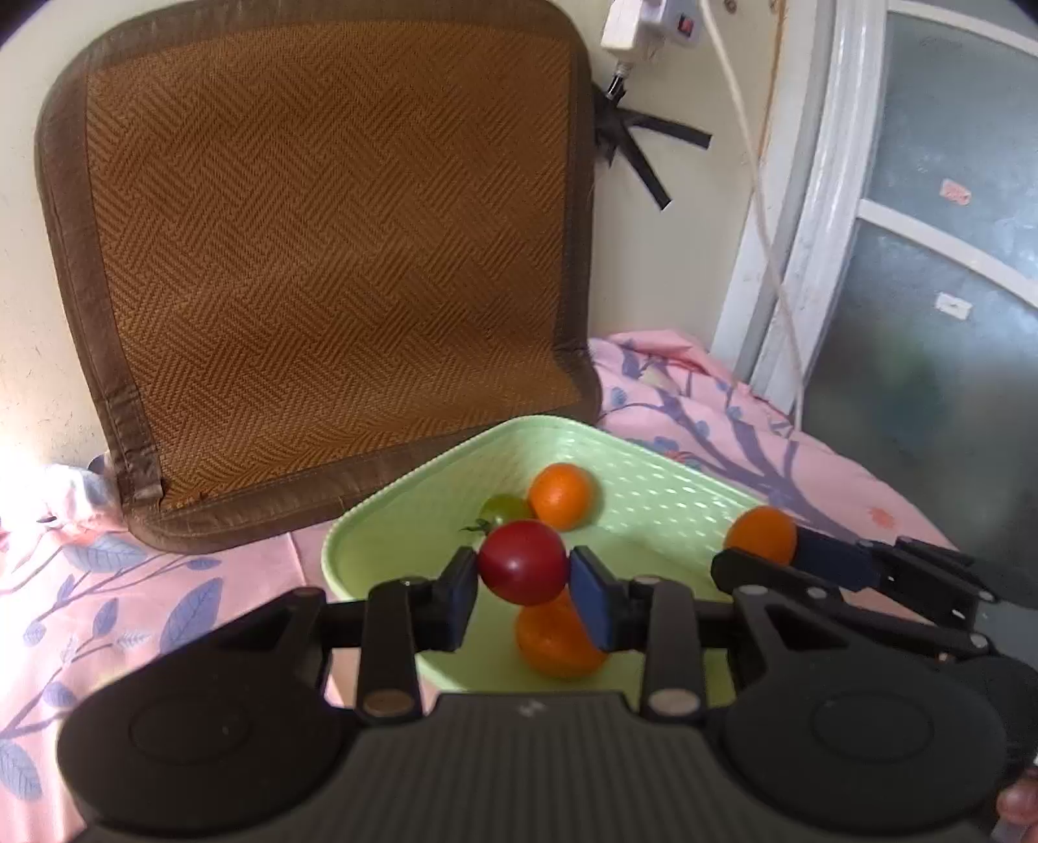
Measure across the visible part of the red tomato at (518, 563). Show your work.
Actual size ≈ 2.6 cm
Opposite edges: (477, 563), (568, 563)
Apparent size = 568 − 477 = 91 px
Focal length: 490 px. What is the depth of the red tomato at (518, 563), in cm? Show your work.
Depth = focal length × actual size ÷ apparent size = 490 × 2.6 ÷ 91 = 14.0 cm
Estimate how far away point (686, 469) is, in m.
0.250
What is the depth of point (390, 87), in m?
0.223
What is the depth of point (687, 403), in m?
0.413
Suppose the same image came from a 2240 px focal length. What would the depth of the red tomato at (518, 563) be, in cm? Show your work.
Depth = focal length × actual size ÷ apparent size = 2240 × 2.6 ÷ 91 = 64.0 cm
